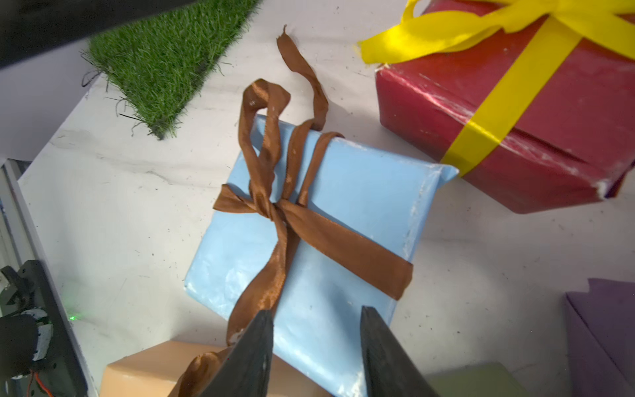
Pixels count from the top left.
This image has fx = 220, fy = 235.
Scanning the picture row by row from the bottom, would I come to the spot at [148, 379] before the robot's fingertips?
yes

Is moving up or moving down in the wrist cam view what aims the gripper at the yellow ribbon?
up

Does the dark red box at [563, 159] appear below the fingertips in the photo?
no

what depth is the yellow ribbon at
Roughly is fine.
122 millimeters

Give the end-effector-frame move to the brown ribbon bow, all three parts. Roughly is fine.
right by 35 millimeters; up by 3 millimeters; forward by 26 millimeters

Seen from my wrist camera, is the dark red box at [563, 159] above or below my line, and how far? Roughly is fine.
up by 52 millimeters

